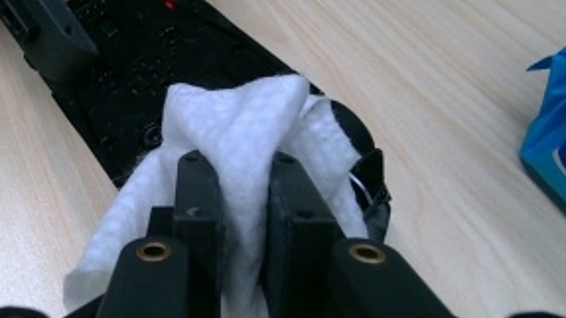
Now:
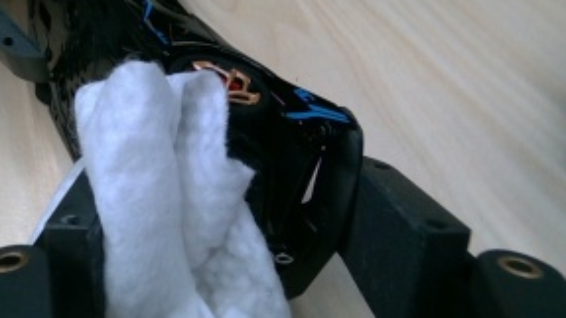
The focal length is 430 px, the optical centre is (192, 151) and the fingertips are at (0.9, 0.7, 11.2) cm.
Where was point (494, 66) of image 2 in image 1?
[450, 77]
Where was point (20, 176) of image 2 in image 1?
[16, 191]
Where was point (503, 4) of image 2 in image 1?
[451, 24]
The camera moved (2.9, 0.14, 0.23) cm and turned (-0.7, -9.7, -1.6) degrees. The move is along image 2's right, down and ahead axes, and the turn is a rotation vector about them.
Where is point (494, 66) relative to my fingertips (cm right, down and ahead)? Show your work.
Match in image 1: (450, 77)
Lens distortion: small
Corrected for the turn = (450, 77) rotated by (0.7, 9.7, 1.6) degrees = (565, 71)
Parallax in x = 565 - 494 = 71 px
Pixels from centre = 565 - 192 = 373 px
Depth = (focal length * move right - pixels from centre * move ahead) / parallax = (430 * 2.9 - 373 * 0.23) / 71 = (1247 - 85.79) / 71 = 1161.21 / 71 = 16.4 cm
Right of the camera = (x - centre x) * depth / focal length = (494 - 192) * 16.4 / 430 = 11.5 cm
Down from the camera = (y - centre y) * depth / focal length = (66 - 151) * 16.4 / 430 = -3.2 cm
Offset = (right, down, depth) - fingertips = (11.5, -3.2, 16.4) - (0.9, 0.7, 11.2) = (10.6, -3.9, 5.2) cm
Between the fingers? no
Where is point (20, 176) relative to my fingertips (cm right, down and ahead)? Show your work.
Match in image 1: (16, 191)
Lens distortion: small
Corrected for the turn = (16, 191) rotated by (0.7, 9.7, 1.6) degrees = (95, 180)
Parallax in x = 95 - 20 = 75 px
Pixels from centre = 95 - 192 = -97 px
Depth = (focal length * move right - pixels from centre * move ahead) / parallax = (430 * 2.9 - (-97) * 0.23) / 75 = (1247 - (-22.31)) / 75 = 1269.31 / 75 = 16.9 cm
Right of the camera = (x - centre x) * depth / focal length = (20 - 192) * 16.9 / 430 = -6.8 cm
Down from the camera = (y - centre y) * depth / focal length = (176 - 151) * 16.9 / 430 = 1.0 cm
Offset = (right, down, depth) - fingertips = (-6.8, 1.0, 16.9) - (0.9, 0.7, 11.2) = (-7.7, 0.3, 5.7) cm
Between the fingers? no
